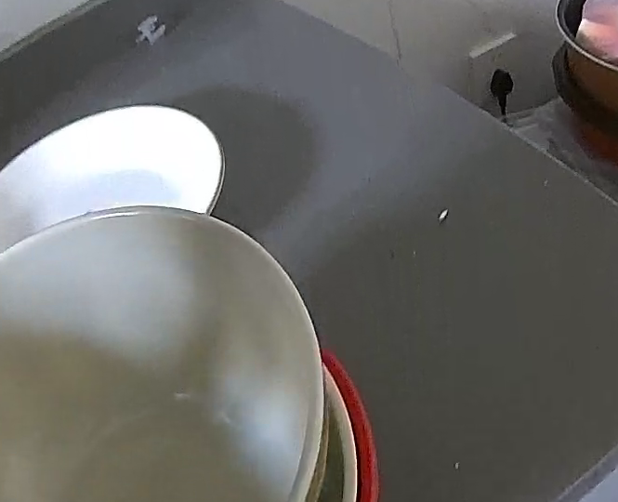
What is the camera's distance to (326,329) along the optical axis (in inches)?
13.59

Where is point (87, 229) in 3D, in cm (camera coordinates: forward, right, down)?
(20.3, -6.6, -0.8)

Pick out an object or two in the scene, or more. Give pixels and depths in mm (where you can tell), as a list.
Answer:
- large pale bowl (86, 417): 215 mm
- white bowl (348, 473)

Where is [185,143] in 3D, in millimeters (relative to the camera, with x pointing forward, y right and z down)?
(426, -75, -68)

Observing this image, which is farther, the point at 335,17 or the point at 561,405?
the point at 335,17

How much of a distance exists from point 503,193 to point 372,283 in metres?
0.096

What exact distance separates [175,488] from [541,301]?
0.212m

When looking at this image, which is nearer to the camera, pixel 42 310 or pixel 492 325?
pixel 42 310

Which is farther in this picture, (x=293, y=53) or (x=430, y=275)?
(x=293, y=53)

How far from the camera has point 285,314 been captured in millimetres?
166

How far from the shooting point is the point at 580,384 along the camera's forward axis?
11.74 inches

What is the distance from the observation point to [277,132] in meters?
0.457

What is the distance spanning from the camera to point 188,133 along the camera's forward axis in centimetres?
42.4

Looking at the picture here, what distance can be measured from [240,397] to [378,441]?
118 millimetres

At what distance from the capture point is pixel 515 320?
1.076ft

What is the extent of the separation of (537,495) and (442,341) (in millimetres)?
89

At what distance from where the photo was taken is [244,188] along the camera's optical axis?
426 millimetres

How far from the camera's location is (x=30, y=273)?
206 millimetres
